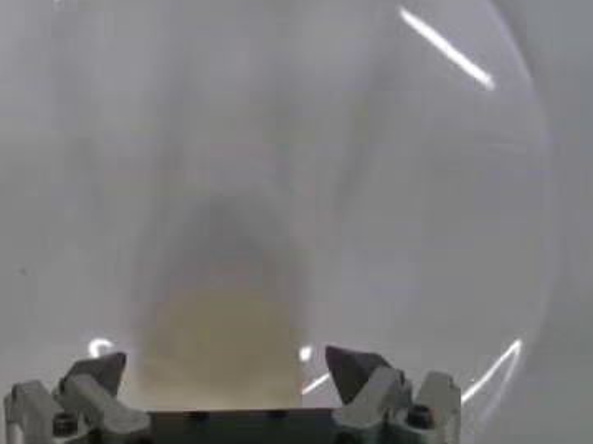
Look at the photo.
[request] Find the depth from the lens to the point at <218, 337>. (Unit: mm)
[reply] 268
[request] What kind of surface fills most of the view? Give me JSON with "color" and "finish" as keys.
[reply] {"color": "whitish grey", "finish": "glossy"}
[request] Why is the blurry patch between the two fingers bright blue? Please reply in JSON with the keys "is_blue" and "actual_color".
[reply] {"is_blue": false, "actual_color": "pale yellowish beige"}
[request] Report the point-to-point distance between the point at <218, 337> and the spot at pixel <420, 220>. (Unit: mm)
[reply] 119
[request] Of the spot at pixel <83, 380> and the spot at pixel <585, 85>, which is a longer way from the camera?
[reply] spot at pixel <585, 85>
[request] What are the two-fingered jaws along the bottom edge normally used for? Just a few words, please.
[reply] Gripping and picking up objects
